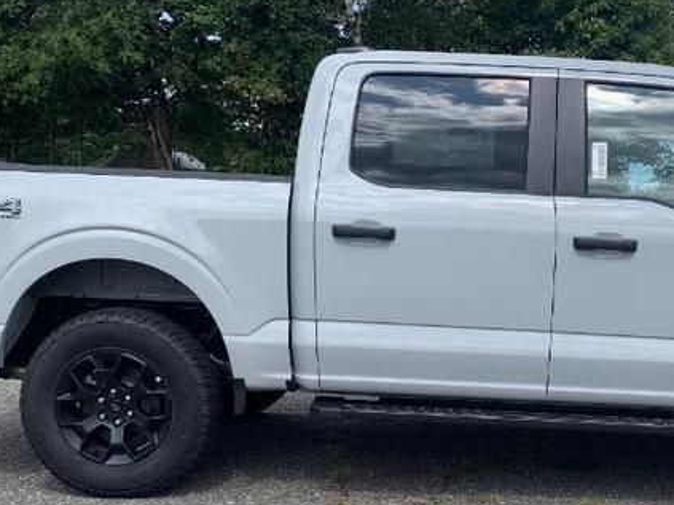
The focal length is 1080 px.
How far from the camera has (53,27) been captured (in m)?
25.3

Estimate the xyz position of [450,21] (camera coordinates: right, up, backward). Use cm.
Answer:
(244, 491, -2353)

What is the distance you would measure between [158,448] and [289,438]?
4.31 ft

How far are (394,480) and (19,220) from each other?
2098 millimetres

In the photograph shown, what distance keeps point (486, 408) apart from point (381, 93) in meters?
1.48

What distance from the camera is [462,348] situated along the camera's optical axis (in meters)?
4.66

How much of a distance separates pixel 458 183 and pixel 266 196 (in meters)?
0.84

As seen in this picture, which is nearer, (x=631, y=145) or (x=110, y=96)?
(x=631, y=145)

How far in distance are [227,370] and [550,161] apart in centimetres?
177

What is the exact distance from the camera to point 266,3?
2400 centimetres

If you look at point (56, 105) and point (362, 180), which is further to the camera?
point (56, 105)

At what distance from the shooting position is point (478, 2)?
78.3 ft

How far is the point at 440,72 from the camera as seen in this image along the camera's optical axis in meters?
4.88

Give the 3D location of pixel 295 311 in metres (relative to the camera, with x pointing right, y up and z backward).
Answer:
(-0.18, -0.26, -4.82)

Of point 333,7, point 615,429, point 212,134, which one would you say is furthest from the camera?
point 212,134

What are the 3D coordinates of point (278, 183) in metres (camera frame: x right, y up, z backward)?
(-0.25, 0.30, -4.93)

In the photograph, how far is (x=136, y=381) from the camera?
5029mm

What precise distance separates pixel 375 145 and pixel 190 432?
1.52 meters

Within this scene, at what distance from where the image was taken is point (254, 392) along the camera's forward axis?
18.5 ft

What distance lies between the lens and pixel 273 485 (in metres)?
5.23

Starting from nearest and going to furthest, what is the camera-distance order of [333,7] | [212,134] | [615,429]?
[615,429] < [333,7] < [212,134]

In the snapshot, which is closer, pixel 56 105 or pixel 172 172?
pixel 172 172

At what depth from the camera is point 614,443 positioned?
588 centimetres
